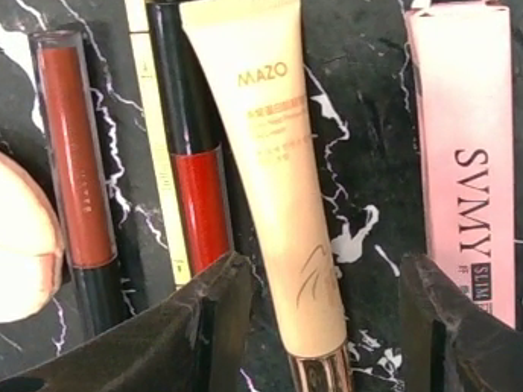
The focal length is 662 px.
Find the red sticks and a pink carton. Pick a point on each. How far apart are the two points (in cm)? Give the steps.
Red sticks: pixel (193, 146), depth ≈ 16.9 cm
Pink carton: pixel (464, 154), depth ≈ 15.5 cm
Gap across the image ≈ 6.7 cm
Depth gap = 16.9 − 15.5 = 1.4 cm
Straight-line distance = √(gap across the image² + depth gap²) = √(6.7² + 1.4²) = 6.8 cm
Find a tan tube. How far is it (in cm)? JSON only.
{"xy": [274, 161], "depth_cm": 16.2}
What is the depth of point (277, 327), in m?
0.201
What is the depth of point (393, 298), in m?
0.191
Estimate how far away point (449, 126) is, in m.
0.153
